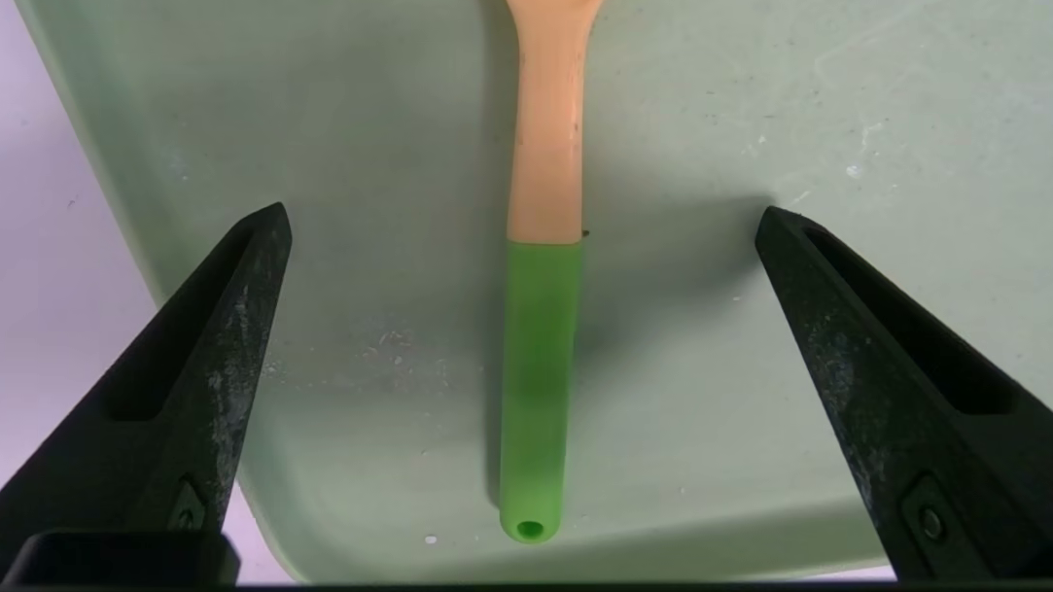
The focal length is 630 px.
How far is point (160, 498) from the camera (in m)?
0.069
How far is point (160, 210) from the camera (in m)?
0.133
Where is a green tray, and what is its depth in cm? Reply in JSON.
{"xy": [824, 89], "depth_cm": 11.7}
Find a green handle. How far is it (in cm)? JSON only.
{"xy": [539, 363], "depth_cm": 12.7}
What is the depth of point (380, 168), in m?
0.128
